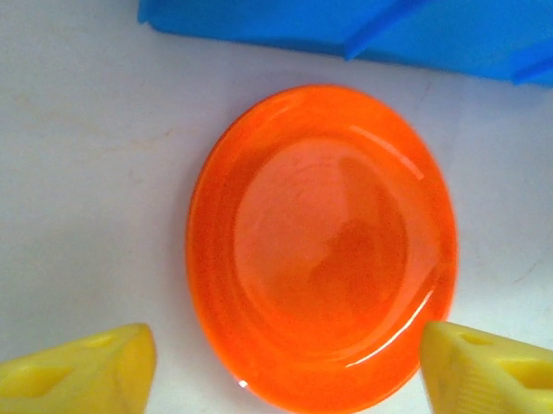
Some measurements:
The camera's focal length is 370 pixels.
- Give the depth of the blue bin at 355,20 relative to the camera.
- about 15.4 centimetres
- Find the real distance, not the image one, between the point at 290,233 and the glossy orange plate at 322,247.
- about 1.9 centimetres
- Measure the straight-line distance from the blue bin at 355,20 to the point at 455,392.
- about 14.2 centimetres
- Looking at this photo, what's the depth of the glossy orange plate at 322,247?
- about 17.7 centimetres
